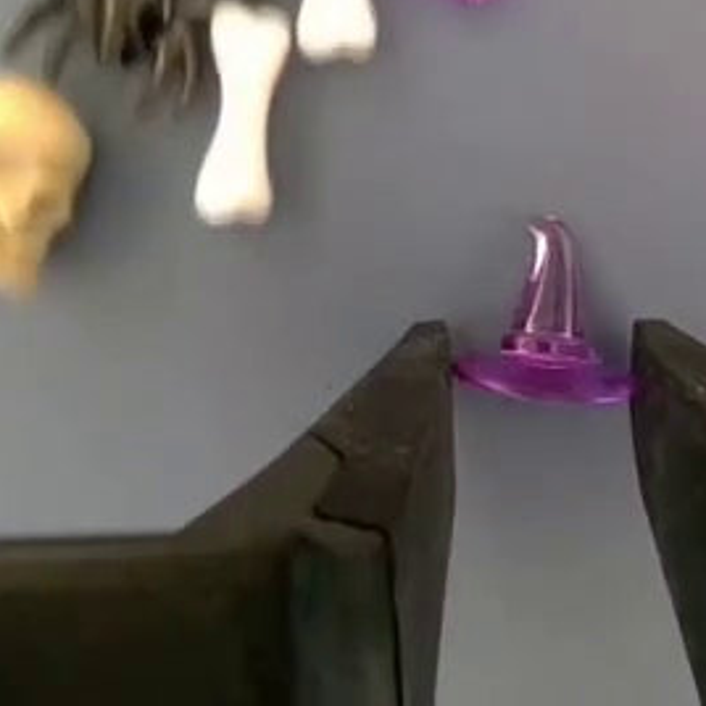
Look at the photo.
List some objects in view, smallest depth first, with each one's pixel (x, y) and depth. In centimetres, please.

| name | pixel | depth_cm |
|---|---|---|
| white bone | [248, 46] | 10.0 |
| purple plastic piece | [546, 354] | 10.5 |

